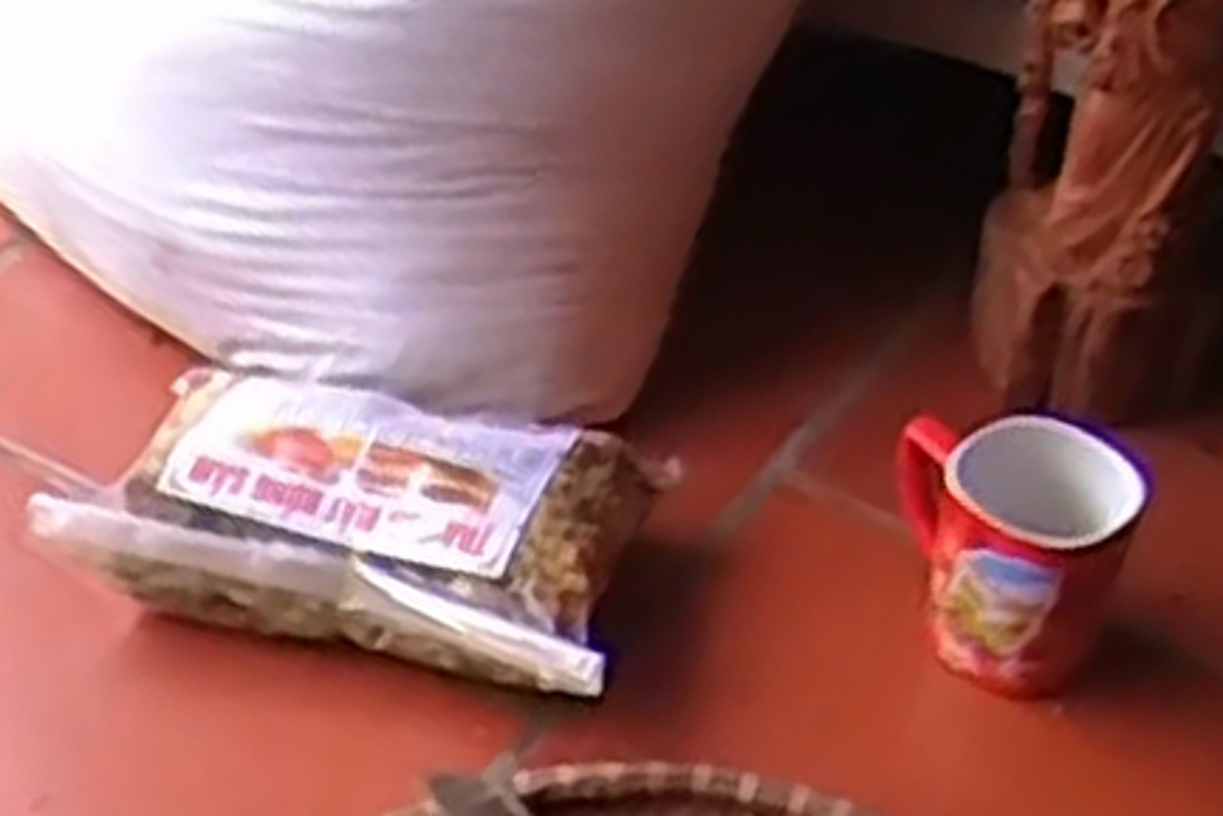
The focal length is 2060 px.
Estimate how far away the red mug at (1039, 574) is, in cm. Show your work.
Opposite edges: (1022, 413), (1022, 699)
Physical size ~ 11.6 cm
Apparent size = 699 - 413 = 286 px
Distance = focal length * physical size / apparent size = 2060 * 11.6 / 286 = 83.6 cm
